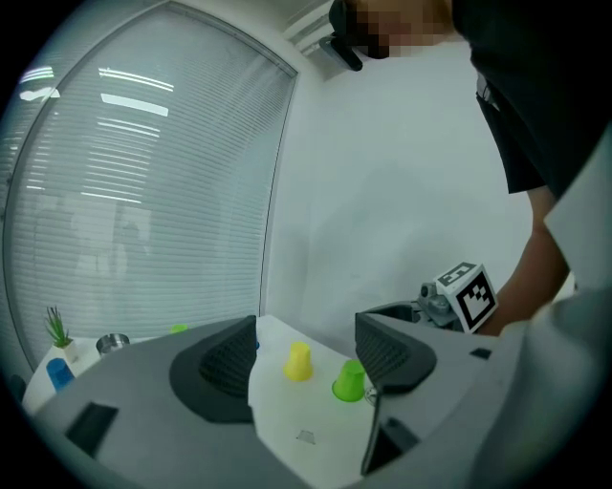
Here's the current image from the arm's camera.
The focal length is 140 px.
Of point column 239, row 199 and point column 402, row 304, which is a longer way from the camera?
point column 239, row 199

Of point column 342, row 144 and point column 242, row 233, which is a longer way from the camera?
point column 342, row 144

Give the depth of point column 414, row 161 relative to the camera. Give it in mm.
482 mm

What's the camera depth reading for point column 425, row 188 in mm?
458 mm

What's the camera depth reading for point column 261, row 288 in mm?
617 mm

